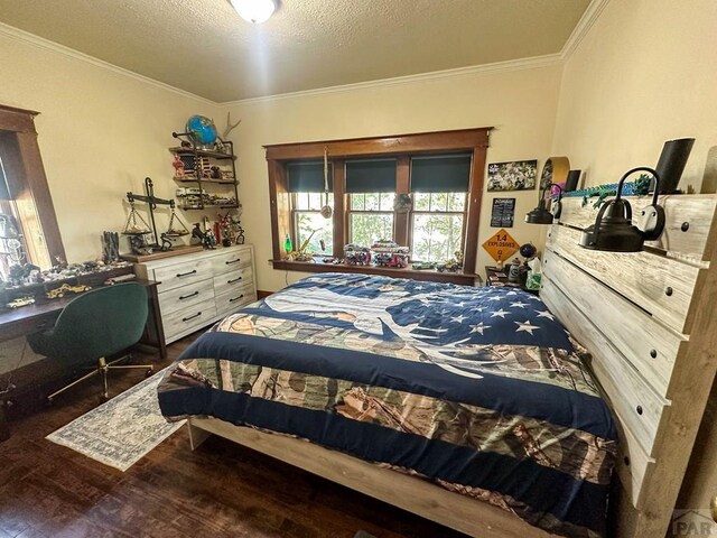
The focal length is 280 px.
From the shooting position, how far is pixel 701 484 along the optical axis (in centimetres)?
85

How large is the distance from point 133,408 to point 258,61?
116 inches

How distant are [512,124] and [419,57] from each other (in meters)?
1.06

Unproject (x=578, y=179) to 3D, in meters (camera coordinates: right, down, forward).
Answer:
(1.53, -0.62, 1.97)

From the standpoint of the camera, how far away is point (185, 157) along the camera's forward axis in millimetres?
3291

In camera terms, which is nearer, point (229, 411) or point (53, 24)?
point (229, 411)

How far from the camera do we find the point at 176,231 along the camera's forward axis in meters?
3.20

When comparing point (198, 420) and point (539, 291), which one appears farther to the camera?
point (539, 291)

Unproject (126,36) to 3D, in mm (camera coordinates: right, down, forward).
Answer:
(-1755, -1755, 2141)

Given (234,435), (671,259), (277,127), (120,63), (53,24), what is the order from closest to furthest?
(671,259) < (234,435) < (53,24) < (120,63) < (277,127)

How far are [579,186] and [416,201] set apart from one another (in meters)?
1.57

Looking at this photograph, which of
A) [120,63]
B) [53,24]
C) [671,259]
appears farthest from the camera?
[120,63]

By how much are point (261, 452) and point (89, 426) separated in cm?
128

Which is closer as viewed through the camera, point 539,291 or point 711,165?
point 711,165

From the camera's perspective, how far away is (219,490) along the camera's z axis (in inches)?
57.2

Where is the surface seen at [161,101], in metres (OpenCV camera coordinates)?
(-2.12, -1.81, 3.06)

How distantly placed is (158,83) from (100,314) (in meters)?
2.51

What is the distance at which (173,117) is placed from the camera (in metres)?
3.19

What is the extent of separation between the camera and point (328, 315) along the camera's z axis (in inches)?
69.0

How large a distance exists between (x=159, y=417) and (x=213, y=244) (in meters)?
2.07

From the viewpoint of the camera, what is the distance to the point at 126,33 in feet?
6.89

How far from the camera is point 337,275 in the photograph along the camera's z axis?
2662mm

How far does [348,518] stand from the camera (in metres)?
1.33
